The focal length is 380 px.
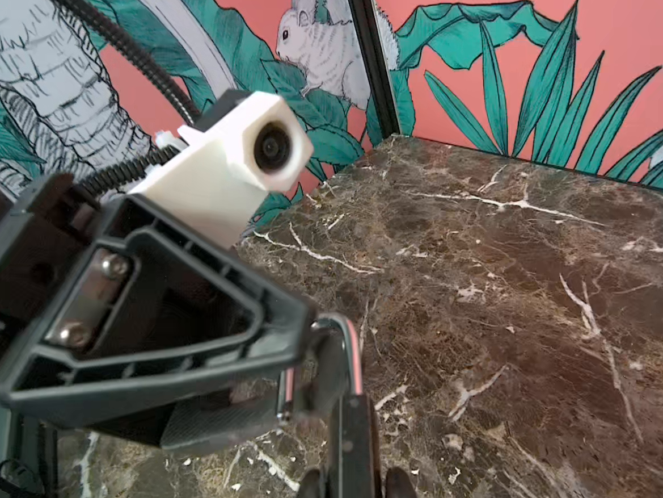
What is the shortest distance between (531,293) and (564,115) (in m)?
0.276

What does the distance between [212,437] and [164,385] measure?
4.5cm

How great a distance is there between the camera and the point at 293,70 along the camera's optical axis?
0.698 m

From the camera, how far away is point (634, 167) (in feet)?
1.553

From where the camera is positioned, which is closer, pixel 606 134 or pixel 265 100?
pixel 265 100

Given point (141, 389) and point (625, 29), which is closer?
point (141, 389)

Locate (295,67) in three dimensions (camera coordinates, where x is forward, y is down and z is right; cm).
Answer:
(70.0, -29.8, -6.1)

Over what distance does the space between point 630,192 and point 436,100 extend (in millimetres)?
355

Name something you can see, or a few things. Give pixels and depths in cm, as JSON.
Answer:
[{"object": "dark padlock", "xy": [353, 444], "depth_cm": 8.3}]

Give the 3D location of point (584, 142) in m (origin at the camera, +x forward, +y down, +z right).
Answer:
(0.514, -0.136, 0.348)

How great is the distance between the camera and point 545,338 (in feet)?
1.129

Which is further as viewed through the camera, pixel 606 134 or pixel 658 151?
pixel 606 134

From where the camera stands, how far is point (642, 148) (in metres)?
0.459

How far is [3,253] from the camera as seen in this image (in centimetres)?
11.1

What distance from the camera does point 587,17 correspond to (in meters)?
0.445

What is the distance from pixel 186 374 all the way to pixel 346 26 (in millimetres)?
761

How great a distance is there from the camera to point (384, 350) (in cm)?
39.9

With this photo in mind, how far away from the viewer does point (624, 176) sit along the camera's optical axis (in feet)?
1.608
